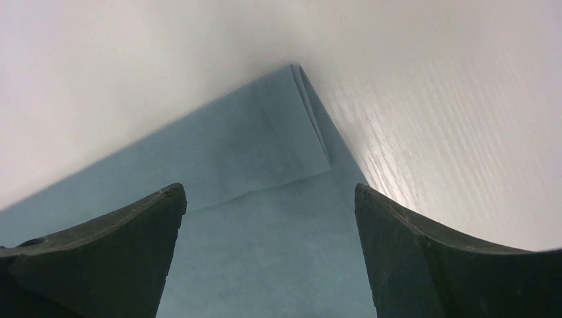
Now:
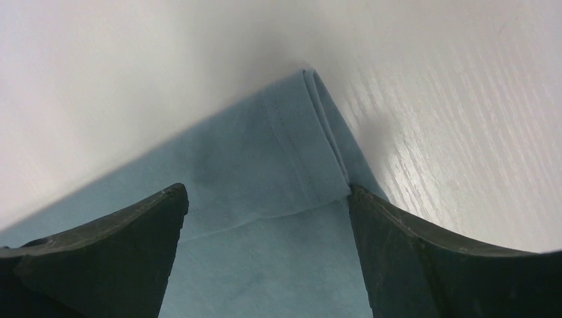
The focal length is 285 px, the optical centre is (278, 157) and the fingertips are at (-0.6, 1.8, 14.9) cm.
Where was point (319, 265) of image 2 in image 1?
[303, 232]
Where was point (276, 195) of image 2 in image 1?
[267, 169]
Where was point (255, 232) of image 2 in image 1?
[247, 203]
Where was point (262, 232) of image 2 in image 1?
[253, 203]
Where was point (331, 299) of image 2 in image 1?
[312, 263]
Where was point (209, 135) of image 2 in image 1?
[208, 118]
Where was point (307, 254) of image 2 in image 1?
[293, 222]
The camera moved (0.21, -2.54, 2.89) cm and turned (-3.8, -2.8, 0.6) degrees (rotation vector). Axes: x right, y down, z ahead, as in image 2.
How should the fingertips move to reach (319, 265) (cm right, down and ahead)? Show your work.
Same point in image 1: (303, 232)
Lens distortion: small
Without the rotation = (303, 232) rotated by (3.8, 2.8, -0.6) degrees = (317, 212)
Disparity in y = 212 − 265 = -53 px
Pixels from centre = 212 − 157 = 55 px
Depth = (focal length × move down − pixels from centre × move ahead) / disparity = (285 × (-2.54) − 55 × 2.89) / (-53) = (-723.9 − 158.95) / (-53) = -882.85 / (-53) = 16.7 cm
Right of the camera = (x − centre x) × depth / focal length = (319 − 278) × 16.7 / 285 = 2.4 cm
Down from the camera = (y − centre y) × depth / focal length = (265 − 157) × 16.7 / 285 = 6.3 cm
From the fingertips = (right, down, depth) − fingertips = (2.4, 6.3, 16.7) − (-0.6, 1.8, 14.9) = (3.0, 4.5, 1.8) cm
Between the fingers? no
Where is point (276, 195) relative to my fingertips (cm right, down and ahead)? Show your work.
Same point in image 1: (267, 169)
Lens distortion: small
Without the rotation = (267, 169) rotated by (3.8, 2.8, -0.6) degrees = (281, 150)
Disparity in y = 150 − 195 = -45 px
Pixels from centre = 150 − 157 = -7 px
Depth = (focal length × move down − pixels from centre × move ahead) / disparity = (285 × (-2.54) − (-7) × 2.89) / (-45) = (-723.9 − (-20.23)) / (-45) = -703.67 / (-45) = 15.6 cm
Right of the camera = (x − centre x) × depth / focal length = (276 − 278) × 15.6 / 285 = -0.1 cm
Down from the camera = (y − centre y) × depth / focal length = (195 − 157) × 15.6 / 285 = 2.1 cm
From the fingertips = (right, down, depth) − fingertips = (-0.1, 2.1, 15.6) − (-0.6, 1.8, 14.9) = (0.5, 0.3, 0.7) cm
Between the fingers? yes
